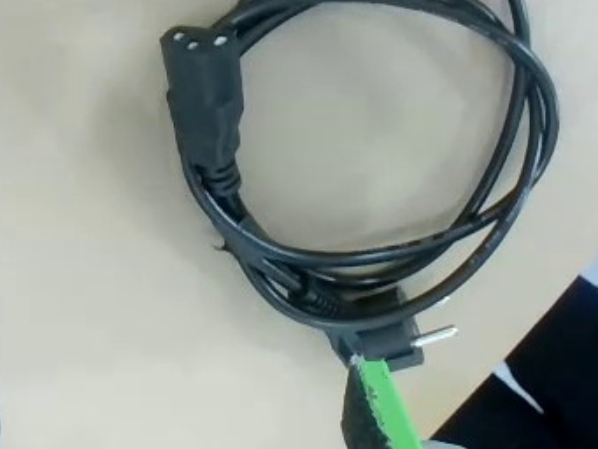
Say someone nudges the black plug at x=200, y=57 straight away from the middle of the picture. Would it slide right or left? left
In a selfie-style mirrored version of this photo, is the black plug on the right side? yes
